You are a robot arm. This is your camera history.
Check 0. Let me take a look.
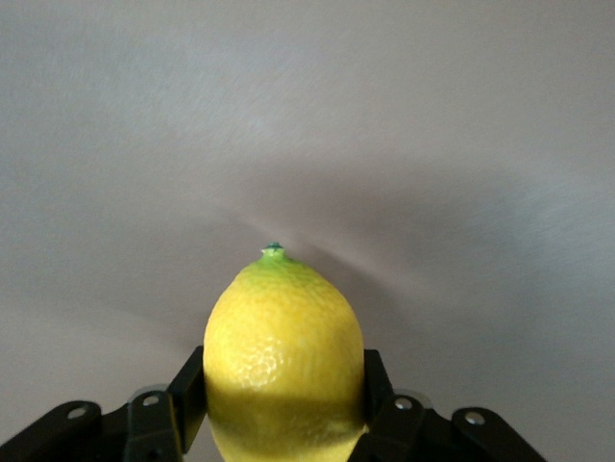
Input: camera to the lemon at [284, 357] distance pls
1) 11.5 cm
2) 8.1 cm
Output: 1)
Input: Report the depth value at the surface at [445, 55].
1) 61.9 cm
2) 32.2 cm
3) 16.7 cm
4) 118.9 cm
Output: 3)
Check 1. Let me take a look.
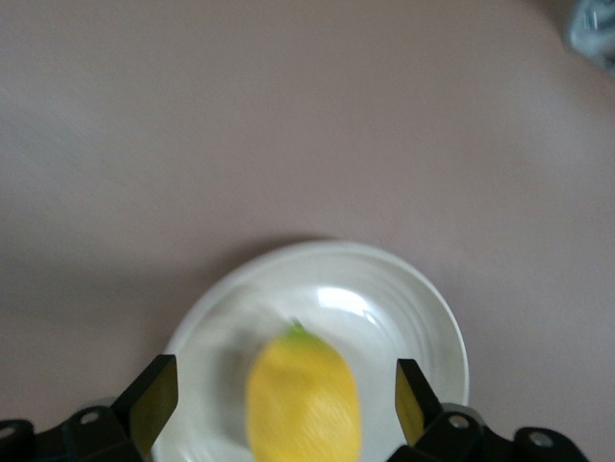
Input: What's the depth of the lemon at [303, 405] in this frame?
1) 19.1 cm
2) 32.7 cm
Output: 1)
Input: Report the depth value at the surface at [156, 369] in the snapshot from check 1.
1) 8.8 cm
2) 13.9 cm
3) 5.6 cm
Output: 2)
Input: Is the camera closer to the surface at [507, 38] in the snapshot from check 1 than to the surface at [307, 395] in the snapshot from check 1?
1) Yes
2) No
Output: 2)
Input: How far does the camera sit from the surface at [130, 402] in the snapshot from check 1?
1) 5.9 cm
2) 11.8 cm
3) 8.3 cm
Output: 2)
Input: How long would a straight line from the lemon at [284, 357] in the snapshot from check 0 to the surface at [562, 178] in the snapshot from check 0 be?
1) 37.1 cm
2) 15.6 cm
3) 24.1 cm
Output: 2)
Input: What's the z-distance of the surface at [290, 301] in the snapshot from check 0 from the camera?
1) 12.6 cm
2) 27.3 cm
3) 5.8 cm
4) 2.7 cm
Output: 1)
